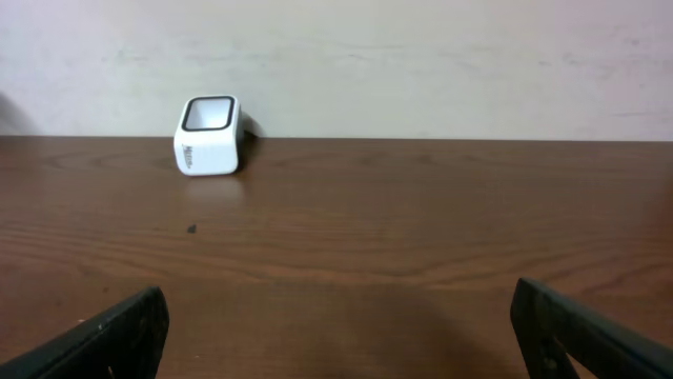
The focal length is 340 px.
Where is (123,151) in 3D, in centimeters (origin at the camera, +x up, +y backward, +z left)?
(6.3, -58.1, 36.0)

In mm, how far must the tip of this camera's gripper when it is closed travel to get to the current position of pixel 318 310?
211

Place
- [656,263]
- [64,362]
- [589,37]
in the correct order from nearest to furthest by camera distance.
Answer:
[64,362] < [656,263] < [589,37]

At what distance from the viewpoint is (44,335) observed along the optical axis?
0.274m

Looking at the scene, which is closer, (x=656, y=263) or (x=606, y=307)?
(x=606, y=307)

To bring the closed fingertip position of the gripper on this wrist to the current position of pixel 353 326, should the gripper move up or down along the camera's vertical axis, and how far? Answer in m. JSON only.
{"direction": "down", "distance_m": 0.078}

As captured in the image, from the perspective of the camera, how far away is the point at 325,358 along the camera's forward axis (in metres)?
0.254

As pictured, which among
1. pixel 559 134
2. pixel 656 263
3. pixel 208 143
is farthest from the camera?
pixel 559 134

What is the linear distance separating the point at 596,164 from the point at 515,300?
1.814 feet

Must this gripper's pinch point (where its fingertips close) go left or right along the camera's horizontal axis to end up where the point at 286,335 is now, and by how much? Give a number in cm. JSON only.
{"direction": "left", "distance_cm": 3.7}

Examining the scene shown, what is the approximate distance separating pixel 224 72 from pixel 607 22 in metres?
0.586

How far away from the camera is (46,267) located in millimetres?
339

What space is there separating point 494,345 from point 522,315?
20.5 centimetres

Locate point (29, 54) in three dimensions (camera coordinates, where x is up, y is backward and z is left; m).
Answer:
(0.227, -0.573, 0.514)

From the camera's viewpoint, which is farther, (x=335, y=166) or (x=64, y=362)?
(x=335, y=166)

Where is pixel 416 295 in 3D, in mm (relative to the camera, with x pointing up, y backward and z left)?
(-96, -305, -75)

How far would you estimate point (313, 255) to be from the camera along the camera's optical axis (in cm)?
35.3

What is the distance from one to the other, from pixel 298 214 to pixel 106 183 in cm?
29.3

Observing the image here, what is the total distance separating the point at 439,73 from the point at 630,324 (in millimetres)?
404

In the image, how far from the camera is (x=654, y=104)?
0.548 metres

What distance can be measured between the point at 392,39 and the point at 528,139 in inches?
11.62

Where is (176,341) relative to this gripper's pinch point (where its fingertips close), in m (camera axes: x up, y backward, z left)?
(-0.087, -0.173, 0.124)

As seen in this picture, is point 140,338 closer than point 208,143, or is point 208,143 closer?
point 140,338

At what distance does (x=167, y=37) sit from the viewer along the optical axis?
54.2 cm

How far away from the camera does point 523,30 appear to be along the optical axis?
1.650 feet

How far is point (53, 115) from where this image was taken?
0.628 metres

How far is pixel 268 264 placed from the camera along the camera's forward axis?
13.45 inches
